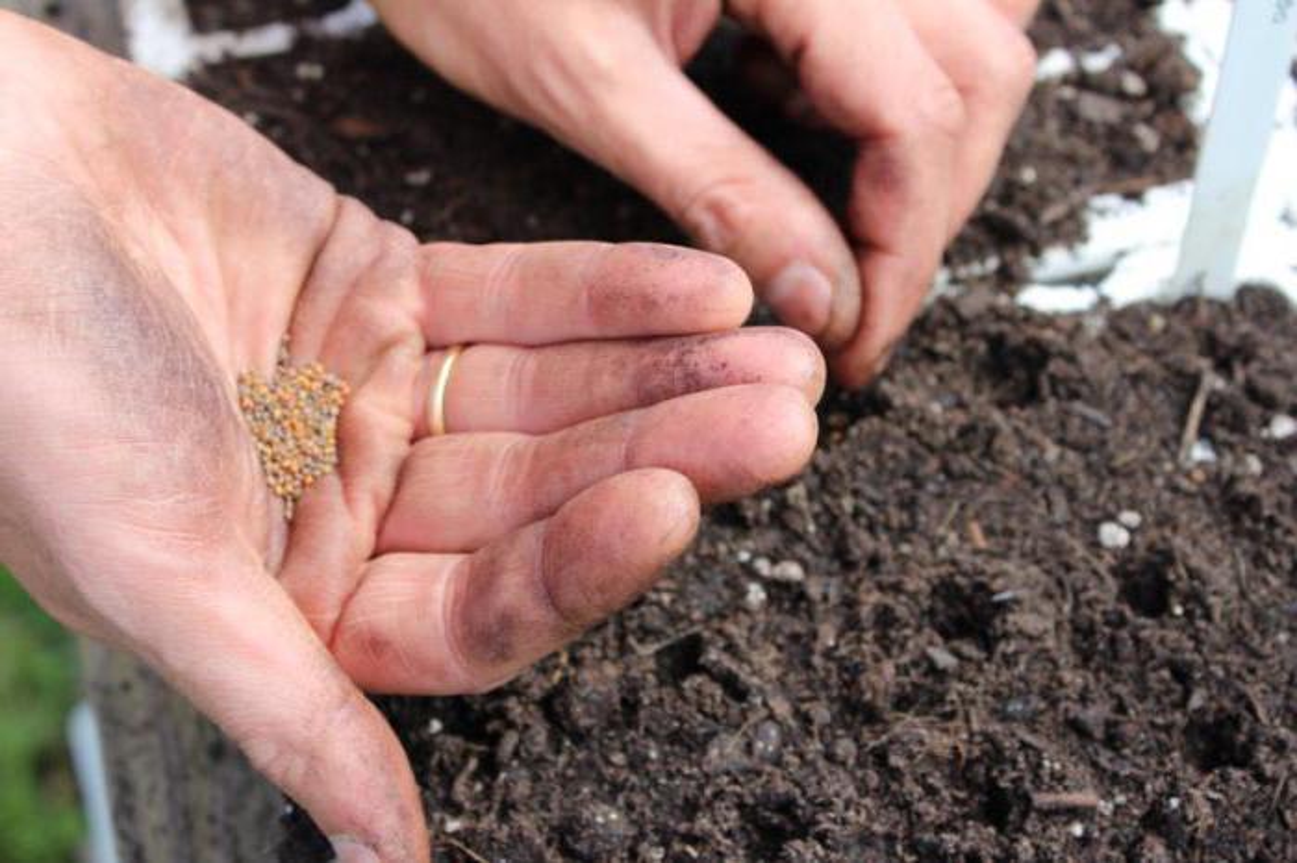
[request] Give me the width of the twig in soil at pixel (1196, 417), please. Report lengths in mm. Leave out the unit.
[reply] 3
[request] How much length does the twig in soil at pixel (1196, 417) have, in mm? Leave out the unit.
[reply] 21
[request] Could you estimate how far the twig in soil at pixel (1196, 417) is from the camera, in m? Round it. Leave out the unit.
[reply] 0.50
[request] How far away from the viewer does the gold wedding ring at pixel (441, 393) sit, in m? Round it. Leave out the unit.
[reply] 0.46
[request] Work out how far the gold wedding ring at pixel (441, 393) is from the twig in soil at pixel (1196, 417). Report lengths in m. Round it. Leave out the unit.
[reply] 0.16
